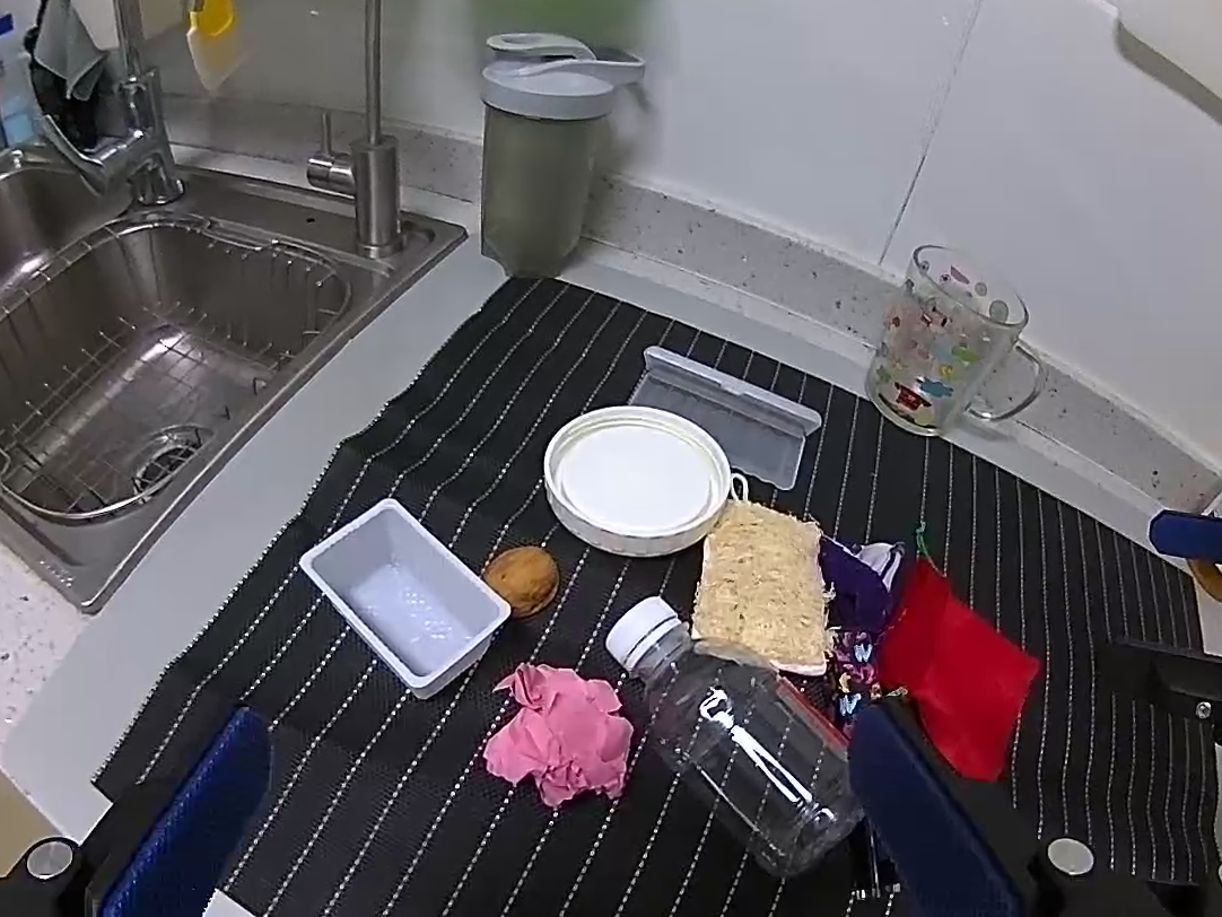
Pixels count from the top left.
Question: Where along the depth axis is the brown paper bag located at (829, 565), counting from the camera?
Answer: I can't find the brown paper bag in this picture.

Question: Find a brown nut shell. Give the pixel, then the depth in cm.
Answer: (521, 579), 31.2 centimetres

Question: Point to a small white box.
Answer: (404, 600)

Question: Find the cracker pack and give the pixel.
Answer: I can't spot any cracker pack.

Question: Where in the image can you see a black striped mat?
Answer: (442, 893)

